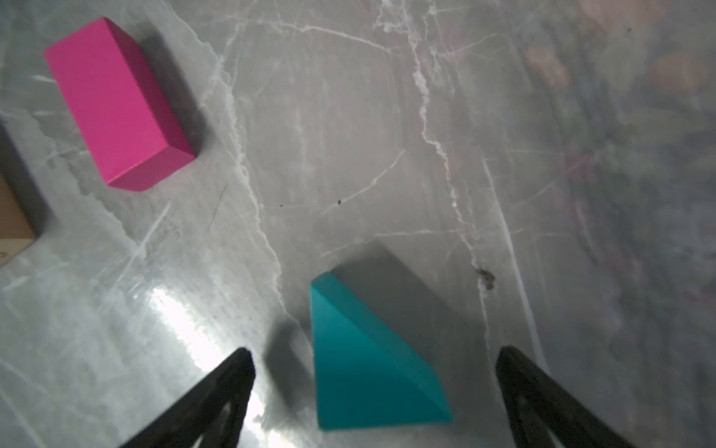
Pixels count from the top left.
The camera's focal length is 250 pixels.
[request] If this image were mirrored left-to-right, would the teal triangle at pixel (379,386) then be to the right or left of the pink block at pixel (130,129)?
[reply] left
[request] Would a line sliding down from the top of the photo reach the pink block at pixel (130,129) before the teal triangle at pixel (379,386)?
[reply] yes
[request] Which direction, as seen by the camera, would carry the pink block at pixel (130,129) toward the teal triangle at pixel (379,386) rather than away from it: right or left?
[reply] right
